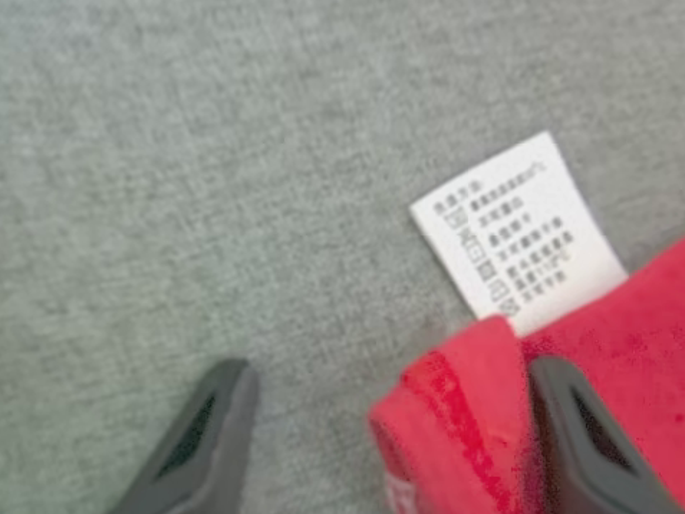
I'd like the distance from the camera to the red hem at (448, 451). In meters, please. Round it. 0.09 m
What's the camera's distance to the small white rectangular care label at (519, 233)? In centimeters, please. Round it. 11 cm
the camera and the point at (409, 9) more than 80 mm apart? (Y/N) Y
